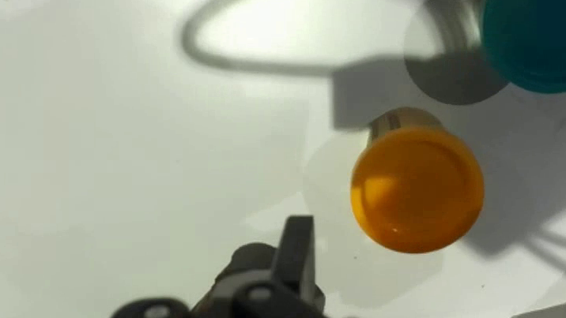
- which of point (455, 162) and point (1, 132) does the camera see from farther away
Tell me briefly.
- Looks like point (1, 132).
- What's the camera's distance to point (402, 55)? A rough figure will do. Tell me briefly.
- Around 0.25m.
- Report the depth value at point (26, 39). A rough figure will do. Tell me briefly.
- About 0.27m from the camera.
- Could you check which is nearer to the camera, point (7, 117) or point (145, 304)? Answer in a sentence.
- It looks like point (145, 304) is nearer.
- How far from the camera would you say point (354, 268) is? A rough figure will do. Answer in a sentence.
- It's 0.29m away.
